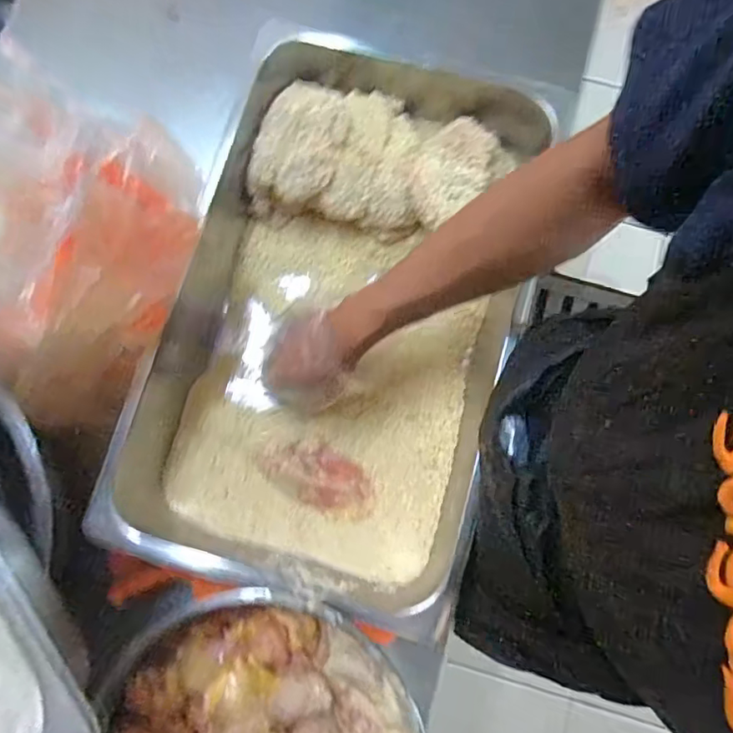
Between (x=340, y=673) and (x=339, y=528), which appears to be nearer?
(x=340, y=673)

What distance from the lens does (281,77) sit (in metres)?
0.600

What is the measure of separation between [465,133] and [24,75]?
76.9 cm

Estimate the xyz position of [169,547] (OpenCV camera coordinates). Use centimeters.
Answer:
(-17.0, 15.6, 47.2)

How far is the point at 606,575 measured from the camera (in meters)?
0.330

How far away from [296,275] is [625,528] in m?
0.415

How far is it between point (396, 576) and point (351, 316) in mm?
251

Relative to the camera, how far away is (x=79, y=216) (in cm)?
38.3

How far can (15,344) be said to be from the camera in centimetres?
44.4

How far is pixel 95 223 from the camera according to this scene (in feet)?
1.315

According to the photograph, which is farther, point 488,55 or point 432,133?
point 488,55

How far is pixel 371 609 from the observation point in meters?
0.464

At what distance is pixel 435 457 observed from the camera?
549 mm

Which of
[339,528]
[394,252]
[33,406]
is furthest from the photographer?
[394,252]

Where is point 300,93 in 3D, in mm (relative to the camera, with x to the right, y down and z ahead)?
(-68, -281, 561)

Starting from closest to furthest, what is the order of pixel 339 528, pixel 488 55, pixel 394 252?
1. pixel 339 528
2. pixel 394 252
3. pixel 488 55

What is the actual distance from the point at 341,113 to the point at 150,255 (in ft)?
0.791

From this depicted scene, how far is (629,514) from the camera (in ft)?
1.108

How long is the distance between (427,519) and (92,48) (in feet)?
2.950

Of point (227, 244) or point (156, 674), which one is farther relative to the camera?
point (227, 244)

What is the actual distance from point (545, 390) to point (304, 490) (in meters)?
0.276

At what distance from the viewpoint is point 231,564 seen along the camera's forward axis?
46.8 centimetres

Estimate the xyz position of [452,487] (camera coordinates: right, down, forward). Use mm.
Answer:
(84, 118, 529)
